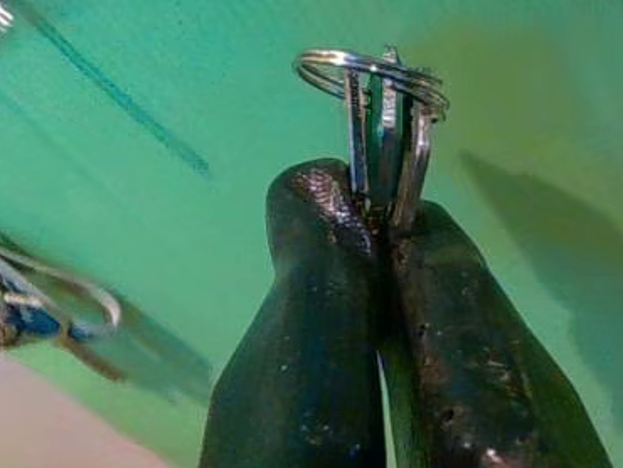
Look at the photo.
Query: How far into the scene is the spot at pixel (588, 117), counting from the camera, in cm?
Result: That's 11.3 cm.
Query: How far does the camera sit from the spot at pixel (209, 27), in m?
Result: Maybe 0.123 m.
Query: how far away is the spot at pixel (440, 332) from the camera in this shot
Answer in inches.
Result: Approximately 2.7 in.
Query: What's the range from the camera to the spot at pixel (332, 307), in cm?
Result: The camera is 7.0 cm from the spot at pixel (332, 307).
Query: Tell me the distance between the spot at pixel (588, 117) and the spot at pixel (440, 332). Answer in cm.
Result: It's about 6.3 cm.
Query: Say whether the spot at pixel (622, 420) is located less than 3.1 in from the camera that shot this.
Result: Nope.
